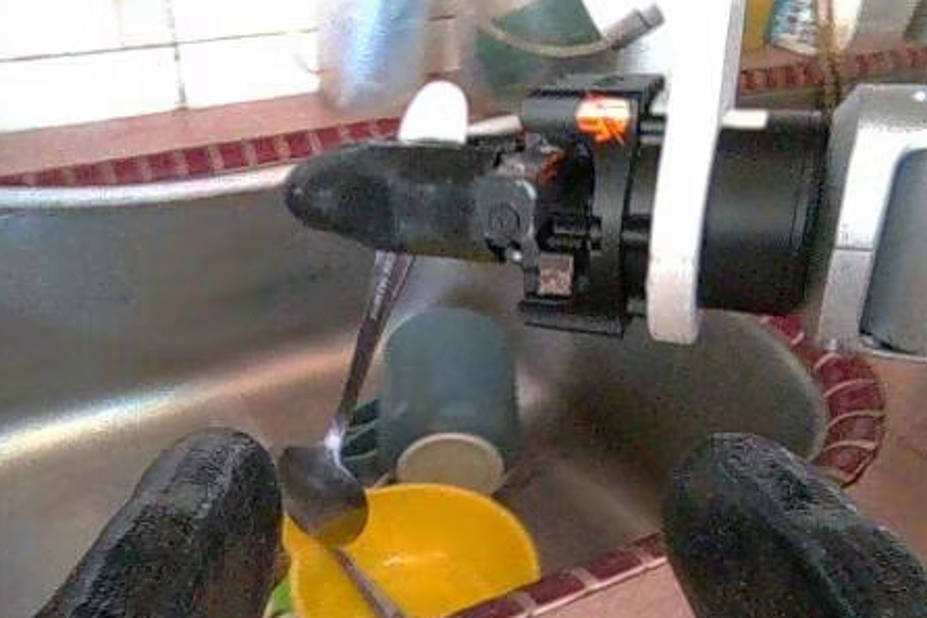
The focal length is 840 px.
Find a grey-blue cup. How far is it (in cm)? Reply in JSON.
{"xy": [445, 400], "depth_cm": 44.0}
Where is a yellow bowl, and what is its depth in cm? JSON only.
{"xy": [441, 550], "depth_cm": 39.7}
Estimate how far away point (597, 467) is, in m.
0.470
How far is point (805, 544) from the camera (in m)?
0.076
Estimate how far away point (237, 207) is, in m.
0.459
